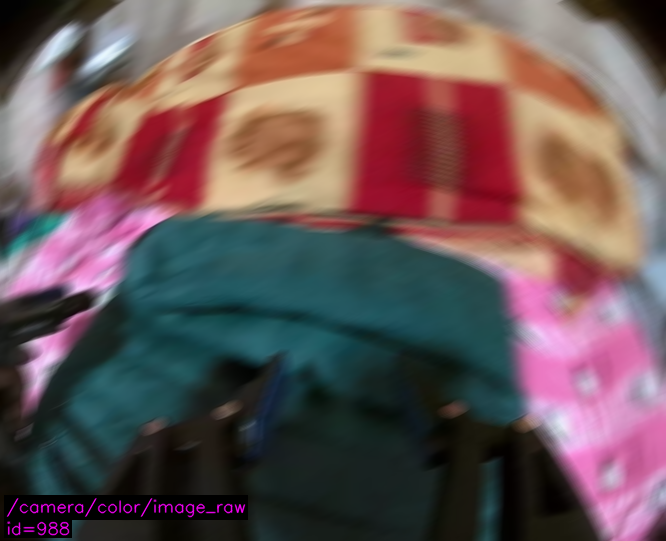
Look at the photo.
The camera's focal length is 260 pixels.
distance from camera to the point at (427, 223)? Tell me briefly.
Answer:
Approximately 13.4 inches.
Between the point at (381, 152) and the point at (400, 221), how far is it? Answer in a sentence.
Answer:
They're about 4.2 inches apart.
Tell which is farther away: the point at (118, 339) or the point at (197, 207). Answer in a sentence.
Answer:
My answer is the point at (197, 207).
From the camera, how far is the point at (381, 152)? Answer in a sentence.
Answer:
It's 13.0 inches away.
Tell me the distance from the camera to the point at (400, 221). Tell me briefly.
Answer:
13.7 inches from the camera.
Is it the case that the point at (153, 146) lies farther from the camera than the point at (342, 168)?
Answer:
yes
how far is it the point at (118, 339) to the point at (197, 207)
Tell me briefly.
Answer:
Looks like 12.5 inches.
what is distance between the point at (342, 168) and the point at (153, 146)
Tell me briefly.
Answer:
Approximately 17.7 inches.
